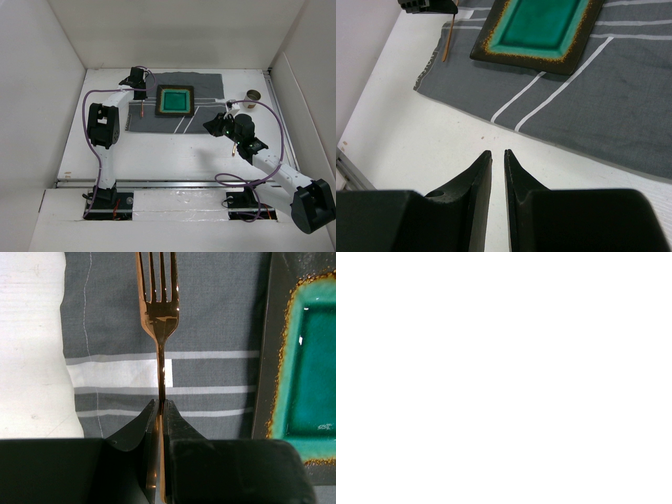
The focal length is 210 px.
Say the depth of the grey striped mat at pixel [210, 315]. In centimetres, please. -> Approx. 16.5 centimeters.
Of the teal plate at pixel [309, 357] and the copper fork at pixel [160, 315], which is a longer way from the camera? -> The teal plate.
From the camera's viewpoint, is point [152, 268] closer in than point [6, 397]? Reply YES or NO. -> YES.
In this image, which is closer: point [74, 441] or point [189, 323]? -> Point [74, 441].
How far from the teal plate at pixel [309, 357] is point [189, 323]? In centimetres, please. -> Approx. 10.9 centimeters.
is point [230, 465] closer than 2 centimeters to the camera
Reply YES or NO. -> NO.
